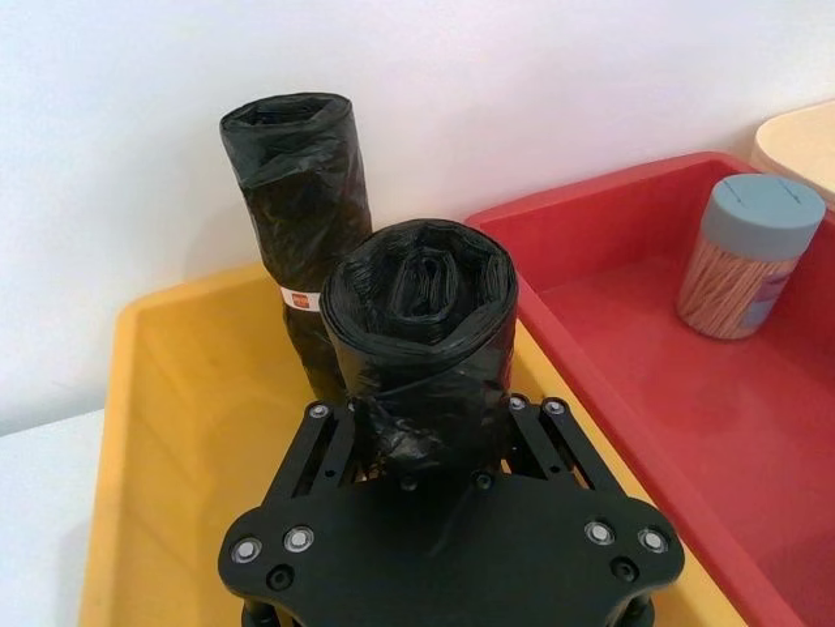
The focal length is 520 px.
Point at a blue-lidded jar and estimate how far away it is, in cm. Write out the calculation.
Pixel: (745, 254)
Endpoints: (714, 337), (778, 176)
Size in pixels = √((778 − 714)² + (337 − 176)²) = 173 px
Physical size ≈ 9.2 cm
Depth = focal length × physical size / size in pixels = 520 × 9.2 / 173 = 27.7 cm
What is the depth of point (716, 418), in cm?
26.2
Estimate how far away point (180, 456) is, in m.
0.25
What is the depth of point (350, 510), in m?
0.11
